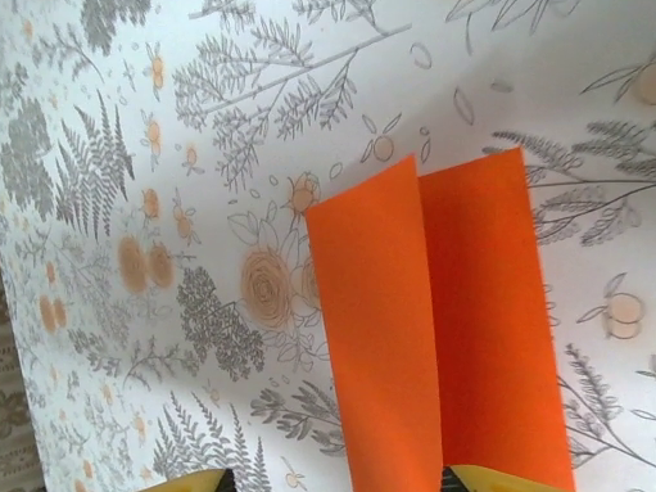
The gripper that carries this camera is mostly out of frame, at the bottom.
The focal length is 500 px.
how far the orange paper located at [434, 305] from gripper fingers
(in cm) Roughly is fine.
10 cm
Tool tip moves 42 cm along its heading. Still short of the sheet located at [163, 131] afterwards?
No
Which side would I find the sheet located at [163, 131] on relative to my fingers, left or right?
Left
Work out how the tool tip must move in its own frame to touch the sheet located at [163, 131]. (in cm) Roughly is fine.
Left 10 cm, then up 4 cm, then forward 24 cm
